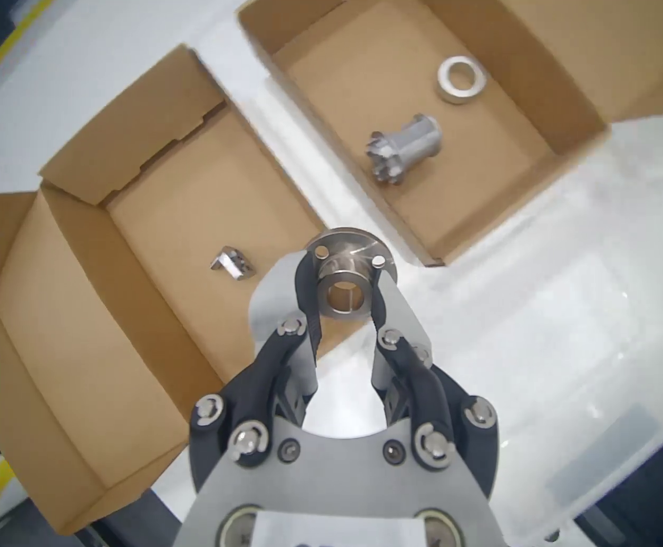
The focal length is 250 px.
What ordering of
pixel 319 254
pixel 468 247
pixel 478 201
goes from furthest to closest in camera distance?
pixel 478 201
pixel 468 247
pixel 319 254

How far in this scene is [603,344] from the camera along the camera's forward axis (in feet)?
0.898

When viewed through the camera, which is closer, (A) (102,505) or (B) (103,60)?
(A) (102,505)

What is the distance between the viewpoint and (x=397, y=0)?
26.4cm

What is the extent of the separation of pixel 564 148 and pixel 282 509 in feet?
1.215

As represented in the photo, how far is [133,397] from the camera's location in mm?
237

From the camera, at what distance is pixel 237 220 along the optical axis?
285 mm

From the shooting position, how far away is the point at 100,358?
9.36 inches

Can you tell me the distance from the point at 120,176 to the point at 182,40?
7.47 inches

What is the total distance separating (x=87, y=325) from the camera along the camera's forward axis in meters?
0.235

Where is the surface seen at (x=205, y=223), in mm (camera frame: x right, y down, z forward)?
(-146, -58, 288)

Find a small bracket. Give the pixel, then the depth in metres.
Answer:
[232, 263], 0.263 metres

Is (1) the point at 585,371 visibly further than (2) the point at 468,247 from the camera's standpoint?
Yes

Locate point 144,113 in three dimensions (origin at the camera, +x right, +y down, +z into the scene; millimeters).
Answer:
(-189, -162, 241)

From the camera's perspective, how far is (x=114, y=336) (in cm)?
23.1

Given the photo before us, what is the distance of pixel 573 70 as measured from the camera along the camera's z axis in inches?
7.81

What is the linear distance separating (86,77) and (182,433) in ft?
1.528

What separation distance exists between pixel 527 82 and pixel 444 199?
5.57 inches

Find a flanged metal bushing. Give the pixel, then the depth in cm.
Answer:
(346,250), 14.0 cm
